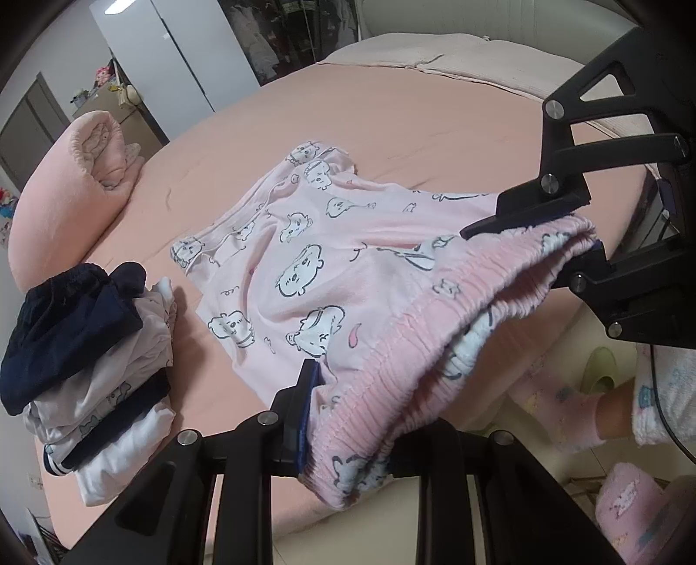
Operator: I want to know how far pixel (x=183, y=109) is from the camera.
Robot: Around 126.8 cm.
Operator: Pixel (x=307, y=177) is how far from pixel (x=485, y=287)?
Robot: Best guess: 26.0 cm.
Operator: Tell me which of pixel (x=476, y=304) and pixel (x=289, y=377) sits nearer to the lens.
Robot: That would be pixel (x=476, y=304).
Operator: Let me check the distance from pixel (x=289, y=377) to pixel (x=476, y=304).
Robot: Looks like 12.3 cm.
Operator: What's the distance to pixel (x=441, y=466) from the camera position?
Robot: About 5.6 cm from the camera.
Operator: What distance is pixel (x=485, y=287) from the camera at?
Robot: Close to 6.4 cm.
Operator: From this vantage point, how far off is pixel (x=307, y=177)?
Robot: Depth: 27.5 cm.
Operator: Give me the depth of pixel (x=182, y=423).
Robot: Close to 20.5 cm.
